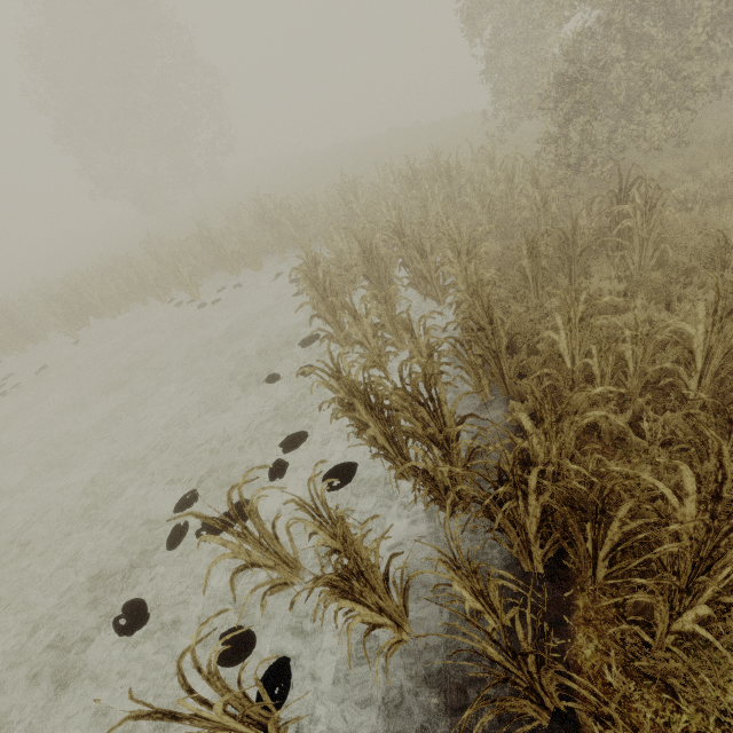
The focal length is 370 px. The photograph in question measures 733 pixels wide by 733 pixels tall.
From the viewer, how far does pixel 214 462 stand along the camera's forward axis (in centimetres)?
673

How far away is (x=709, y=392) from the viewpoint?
395cm

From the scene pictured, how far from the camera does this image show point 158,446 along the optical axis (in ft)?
25.3

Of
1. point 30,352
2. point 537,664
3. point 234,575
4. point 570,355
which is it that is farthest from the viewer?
point 30,352

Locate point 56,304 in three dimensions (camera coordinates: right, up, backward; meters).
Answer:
(-11.89, 2.40, -14.07)

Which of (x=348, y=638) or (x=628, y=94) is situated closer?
(x=348, y=638)

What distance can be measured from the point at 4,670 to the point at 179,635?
9.31ft

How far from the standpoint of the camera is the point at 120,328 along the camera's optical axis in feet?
46.5

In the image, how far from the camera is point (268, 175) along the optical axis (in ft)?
97.5

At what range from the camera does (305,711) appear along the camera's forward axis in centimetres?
348

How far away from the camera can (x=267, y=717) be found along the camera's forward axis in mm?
3193

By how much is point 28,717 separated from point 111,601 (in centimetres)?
128

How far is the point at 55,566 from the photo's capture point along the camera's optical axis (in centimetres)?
617

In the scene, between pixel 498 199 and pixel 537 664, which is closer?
pixel 537 664

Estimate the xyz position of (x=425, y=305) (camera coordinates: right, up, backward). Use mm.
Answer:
(1290, 1340, -8016)

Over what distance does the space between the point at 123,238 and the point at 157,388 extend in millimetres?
28730

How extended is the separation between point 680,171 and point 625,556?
7.71m

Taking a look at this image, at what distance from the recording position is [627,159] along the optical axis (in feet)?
28.4

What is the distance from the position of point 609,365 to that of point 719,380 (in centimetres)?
127

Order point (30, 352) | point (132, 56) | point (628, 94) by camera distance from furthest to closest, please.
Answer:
1. point (132, 56)
2. point (30, 352)
3. point (628, 94)

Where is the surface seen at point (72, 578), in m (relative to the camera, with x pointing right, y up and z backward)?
(-4.68, -3.38, -5.84)

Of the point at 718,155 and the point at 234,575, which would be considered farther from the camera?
the point at 718,155
